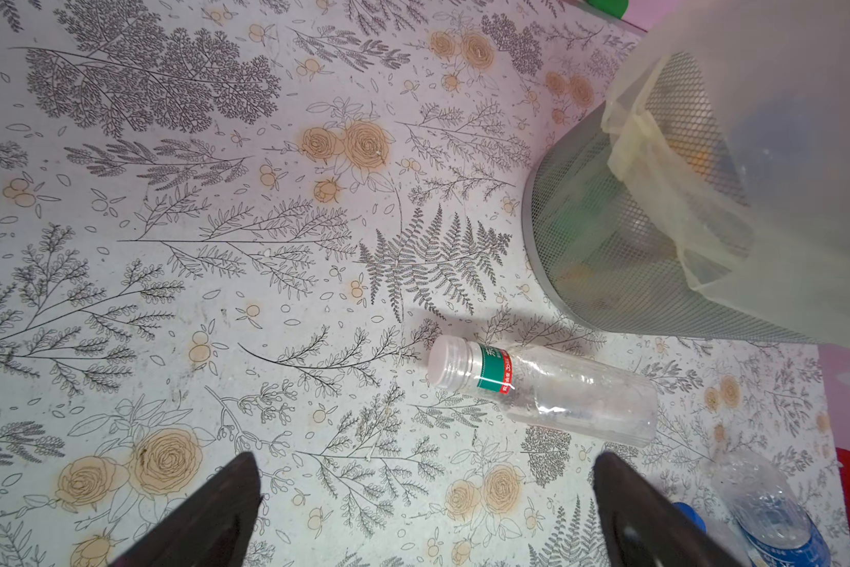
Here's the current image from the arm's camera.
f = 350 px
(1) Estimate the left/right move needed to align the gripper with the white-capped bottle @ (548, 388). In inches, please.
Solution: right by 3.5
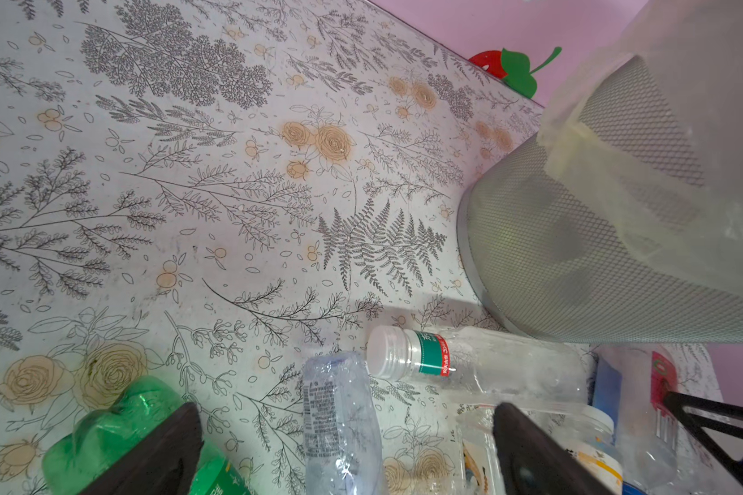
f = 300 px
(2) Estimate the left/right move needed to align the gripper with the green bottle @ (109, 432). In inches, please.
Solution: left by 4.8
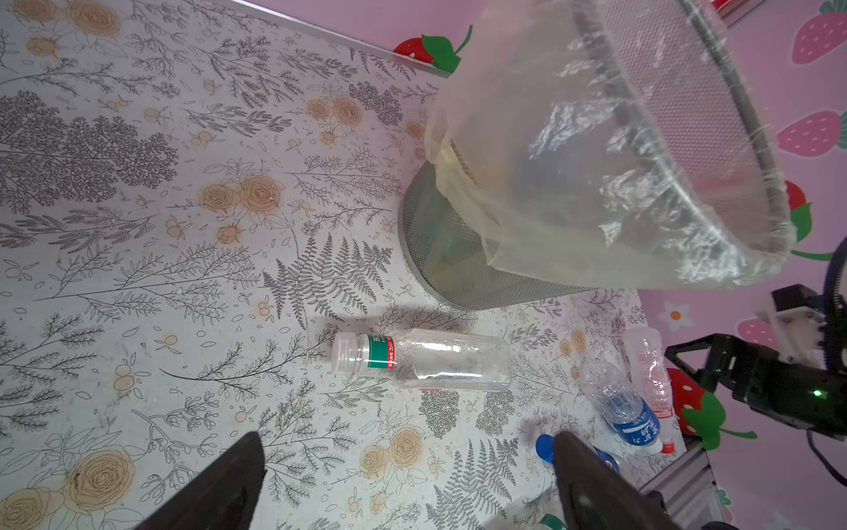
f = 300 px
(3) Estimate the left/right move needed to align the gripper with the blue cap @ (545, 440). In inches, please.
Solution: right by 6.8
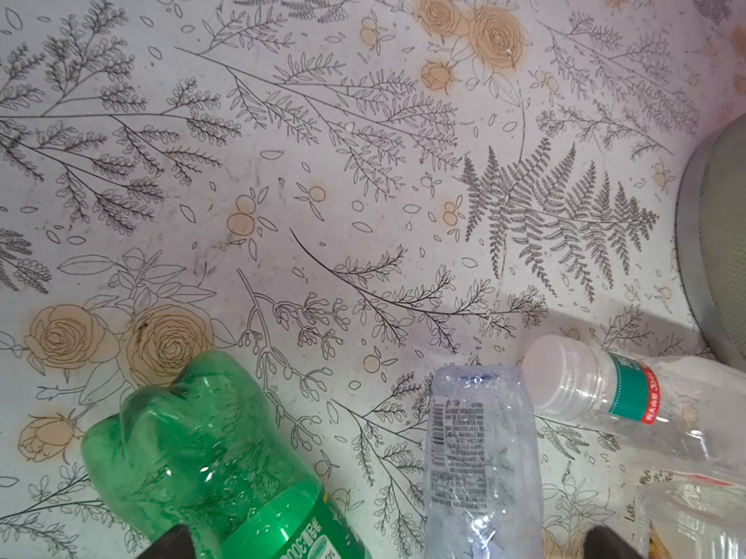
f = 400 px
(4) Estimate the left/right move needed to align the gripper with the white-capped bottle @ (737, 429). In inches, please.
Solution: right by 7.0
